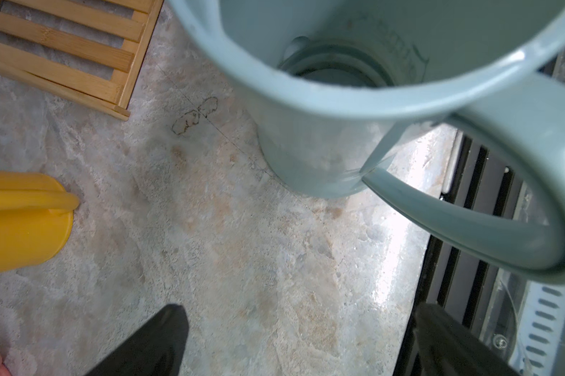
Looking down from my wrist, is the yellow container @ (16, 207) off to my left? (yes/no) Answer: Yes.
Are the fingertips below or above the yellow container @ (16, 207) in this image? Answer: Below.
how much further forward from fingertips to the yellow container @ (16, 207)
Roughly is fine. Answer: 10 centimeters forward.
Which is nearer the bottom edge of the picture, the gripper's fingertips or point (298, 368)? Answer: Point (298, 368).
